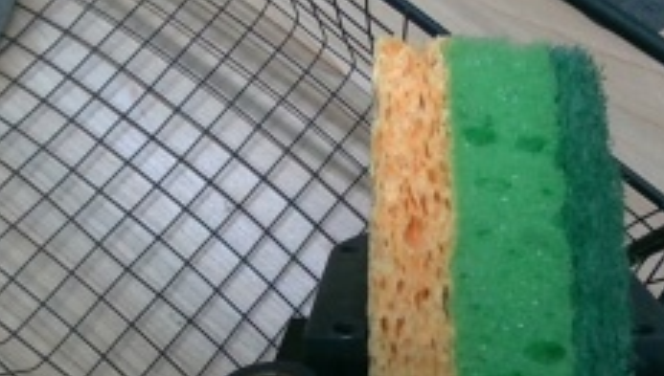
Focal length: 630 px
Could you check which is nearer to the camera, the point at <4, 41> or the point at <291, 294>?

point at <291, 294>

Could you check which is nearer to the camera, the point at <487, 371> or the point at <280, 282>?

point at <487, 371>

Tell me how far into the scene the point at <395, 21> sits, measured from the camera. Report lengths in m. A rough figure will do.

0.24

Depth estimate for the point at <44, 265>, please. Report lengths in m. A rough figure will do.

0.21

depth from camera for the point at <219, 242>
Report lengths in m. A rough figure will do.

0.21

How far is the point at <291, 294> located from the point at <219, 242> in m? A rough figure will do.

0.03

